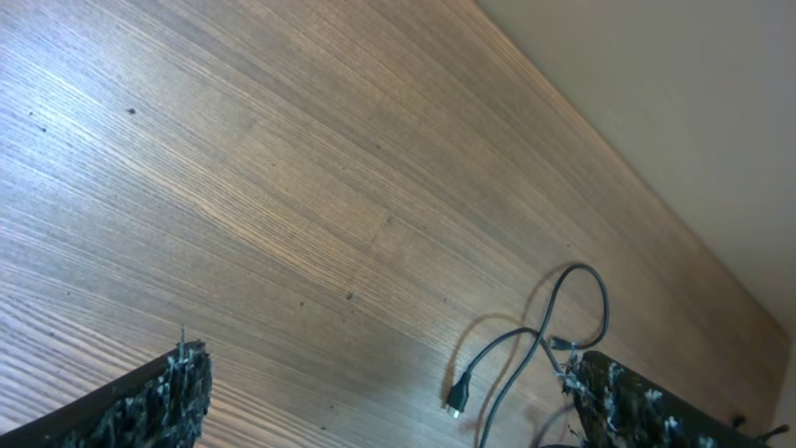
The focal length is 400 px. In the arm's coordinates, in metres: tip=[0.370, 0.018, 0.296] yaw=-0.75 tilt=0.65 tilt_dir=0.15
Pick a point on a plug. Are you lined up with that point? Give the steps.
Plug: pixel (460, 391)
Spot straight below the gripper: (253, 271)
Gap right in the picture: about 0.236 m
Gap up in the picture: about -0.146 m
Picture right, in the arm's axes = (cos(yaw), sin(yaw)) = (cos(-0.75), sin(-0.75)) = (0.732, -0.682)
Picture up, in the arm's axes = (-sin(yaw), cos(yaw)) = (0.682, 0.732)
Move = gap right * picture right + gap up * picture up = 0.236 * (0.732, -0.682) + (-0.146) * (0.682, 0.732) = (0.073, -0.268) m
Target = tip + move = (0.370, 0.018) + (0.073, -0.268) = (0.443, -0.250) m
Distance to move = sqrt(0.073^2 + (-0.268)^2) = 0.278 m
Lined up (within 0.02 m)? 0.278 >= 0.02, so no
